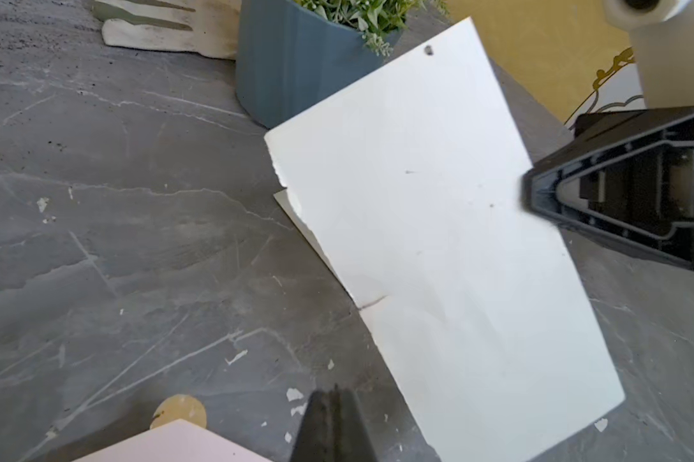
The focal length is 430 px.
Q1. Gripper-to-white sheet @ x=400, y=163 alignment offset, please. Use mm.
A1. Right: 31 mm, up: 11 mm.

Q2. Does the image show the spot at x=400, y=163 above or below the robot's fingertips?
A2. Above.

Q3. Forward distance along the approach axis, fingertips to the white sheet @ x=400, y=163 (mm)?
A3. 96 mm.

